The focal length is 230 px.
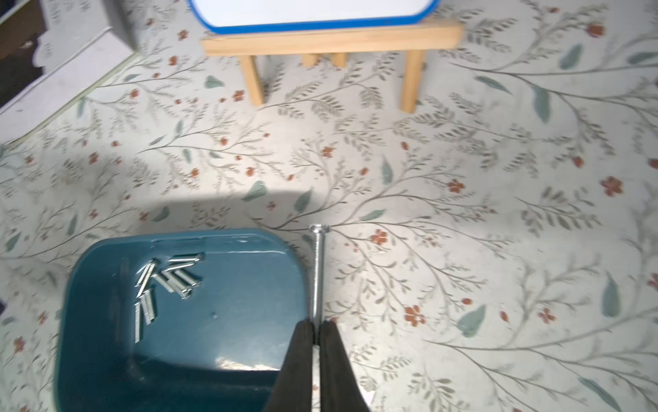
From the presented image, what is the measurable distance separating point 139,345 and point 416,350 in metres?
0.31

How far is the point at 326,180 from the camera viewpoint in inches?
10.40

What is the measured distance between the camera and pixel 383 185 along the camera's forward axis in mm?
251

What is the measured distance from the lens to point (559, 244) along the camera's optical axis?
21.2 centimetres

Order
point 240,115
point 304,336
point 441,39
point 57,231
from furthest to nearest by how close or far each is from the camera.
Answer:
point 57,231 → point 240,115 → point 441,39 → point 304,336

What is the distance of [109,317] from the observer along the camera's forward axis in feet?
0.87

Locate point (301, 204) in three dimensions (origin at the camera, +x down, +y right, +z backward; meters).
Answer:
(0.002, -0.022, -0.265)

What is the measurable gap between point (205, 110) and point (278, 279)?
0.23 metres

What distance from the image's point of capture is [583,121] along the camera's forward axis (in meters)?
0.23

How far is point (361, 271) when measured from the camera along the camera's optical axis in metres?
0.24

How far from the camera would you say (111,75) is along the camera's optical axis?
352mm

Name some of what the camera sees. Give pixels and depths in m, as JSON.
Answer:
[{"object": "box", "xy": [231, 320], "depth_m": 0.256}, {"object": "long screw", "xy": [316, 271], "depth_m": 0.091}]

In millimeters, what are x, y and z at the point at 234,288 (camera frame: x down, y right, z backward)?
(91, -97, -261)

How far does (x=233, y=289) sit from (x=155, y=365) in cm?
12.3

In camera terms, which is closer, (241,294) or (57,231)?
(241,294)

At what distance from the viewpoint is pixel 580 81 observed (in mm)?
231

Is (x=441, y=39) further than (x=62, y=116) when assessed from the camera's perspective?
No

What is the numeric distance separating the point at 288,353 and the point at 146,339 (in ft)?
0.97
